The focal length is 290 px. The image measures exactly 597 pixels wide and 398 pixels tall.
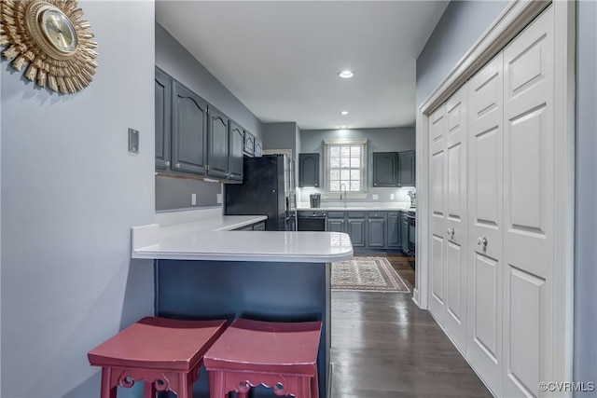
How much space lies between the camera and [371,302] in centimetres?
295

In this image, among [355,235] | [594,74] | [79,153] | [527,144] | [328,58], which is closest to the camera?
[594,74]

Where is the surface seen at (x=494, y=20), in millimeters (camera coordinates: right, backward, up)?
(962, -1421, 877)

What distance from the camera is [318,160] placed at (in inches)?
245

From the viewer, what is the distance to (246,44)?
271cm

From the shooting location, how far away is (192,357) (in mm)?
964

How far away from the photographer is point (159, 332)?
3.76 feet

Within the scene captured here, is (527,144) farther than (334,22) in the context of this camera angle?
No

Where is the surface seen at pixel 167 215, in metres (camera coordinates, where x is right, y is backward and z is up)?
(-1.17, -2.59, -0.15)

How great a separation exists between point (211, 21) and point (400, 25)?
156 centimetres

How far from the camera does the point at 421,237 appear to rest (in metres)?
2.80

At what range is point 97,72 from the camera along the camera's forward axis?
1.13 meters

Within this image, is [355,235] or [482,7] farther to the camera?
[355,235]

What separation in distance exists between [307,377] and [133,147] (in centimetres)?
120

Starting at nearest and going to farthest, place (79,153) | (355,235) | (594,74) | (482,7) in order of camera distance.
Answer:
(594,74), (79,153), (482,7), (355,235)

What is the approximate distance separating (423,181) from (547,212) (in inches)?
64.8

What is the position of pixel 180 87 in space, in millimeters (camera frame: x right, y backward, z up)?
(-917, -2254, 870)

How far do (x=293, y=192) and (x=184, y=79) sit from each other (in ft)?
8.27

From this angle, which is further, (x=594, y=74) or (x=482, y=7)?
(x=482, y=7)

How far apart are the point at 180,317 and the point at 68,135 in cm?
95

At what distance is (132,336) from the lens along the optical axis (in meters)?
1.10

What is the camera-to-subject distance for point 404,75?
3432mm

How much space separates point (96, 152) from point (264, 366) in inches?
39.8
